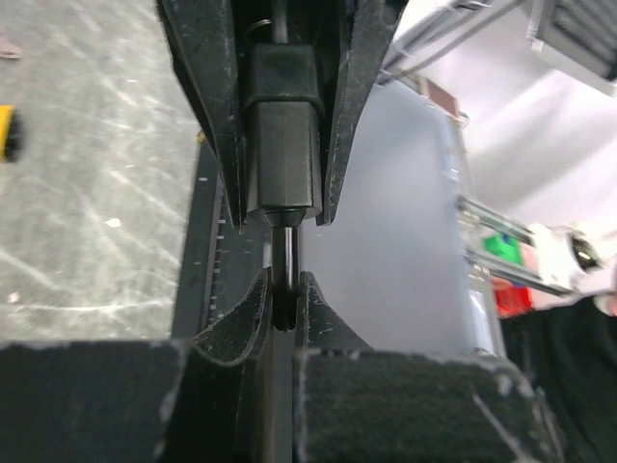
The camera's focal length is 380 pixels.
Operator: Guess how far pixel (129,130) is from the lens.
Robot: Pixel (129,130) sits about 42.4 centimetres away.
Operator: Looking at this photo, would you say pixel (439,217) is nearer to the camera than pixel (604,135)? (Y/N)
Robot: Y
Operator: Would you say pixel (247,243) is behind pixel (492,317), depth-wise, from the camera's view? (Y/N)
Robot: N
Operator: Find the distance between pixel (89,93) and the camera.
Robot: That's 41.1 centimetres.
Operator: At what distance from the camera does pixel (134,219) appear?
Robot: Looks like 39.4 centimetres.
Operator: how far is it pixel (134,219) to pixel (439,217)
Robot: The distance is about 55.3 centimetres.
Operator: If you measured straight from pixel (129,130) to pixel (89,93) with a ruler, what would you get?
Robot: That's roughly 5.6 centimetres.
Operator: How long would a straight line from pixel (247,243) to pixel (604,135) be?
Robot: 121.7 centimetres
